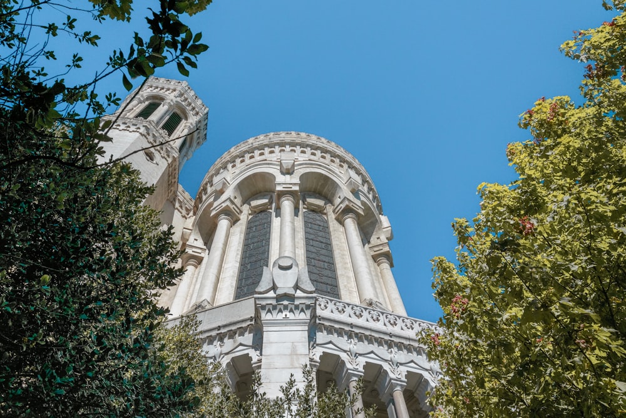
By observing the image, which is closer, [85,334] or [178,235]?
[85,334]

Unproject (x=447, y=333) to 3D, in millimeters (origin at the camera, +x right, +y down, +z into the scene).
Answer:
(2776, 2551, 8891)

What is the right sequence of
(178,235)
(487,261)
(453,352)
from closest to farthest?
(487,261) < (453,352) < (178,235)

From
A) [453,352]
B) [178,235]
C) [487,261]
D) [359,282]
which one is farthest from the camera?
[178,235]

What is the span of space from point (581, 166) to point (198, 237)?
23.3 m

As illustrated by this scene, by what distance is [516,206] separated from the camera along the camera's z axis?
24.3ft

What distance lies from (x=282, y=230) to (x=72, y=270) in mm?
17059

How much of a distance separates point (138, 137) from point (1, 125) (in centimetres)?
2224

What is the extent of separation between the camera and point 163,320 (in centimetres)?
1055

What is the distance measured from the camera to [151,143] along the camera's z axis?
91.6 feet

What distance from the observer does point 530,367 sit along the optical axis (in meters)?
5.48

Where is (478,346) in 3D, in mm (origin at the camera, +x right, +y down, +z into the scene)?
(2660, 2203, 6941)

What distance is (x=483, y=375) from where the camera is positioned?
672 cm

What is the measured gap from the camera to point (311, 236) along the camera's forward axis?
2417 cm

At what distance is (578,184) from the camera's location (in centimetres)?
729

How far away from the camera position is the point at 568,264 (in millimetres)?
5418

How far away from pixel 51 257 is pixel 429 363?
12.1 metres

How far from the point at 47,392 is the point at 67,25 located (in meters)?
4.53

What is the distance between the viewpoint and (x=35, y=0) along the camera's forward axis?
14.7ft

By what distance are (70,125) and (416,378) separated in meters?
12.6

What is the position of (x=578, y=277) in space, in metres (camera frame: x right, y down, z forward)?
(3.39, 0.87, 5.51)

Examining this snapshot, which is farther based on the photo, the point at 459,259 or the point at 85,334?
the point at 459,259

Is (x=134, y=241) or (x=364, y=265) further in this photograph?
(x=364, y=265)
